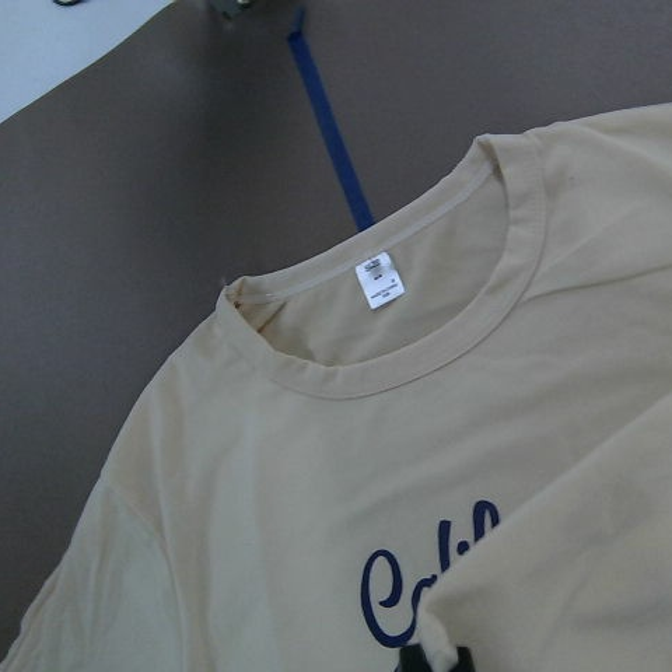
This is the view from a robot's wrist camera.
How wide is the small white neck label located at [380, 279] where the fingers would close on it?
2.0 centimetres
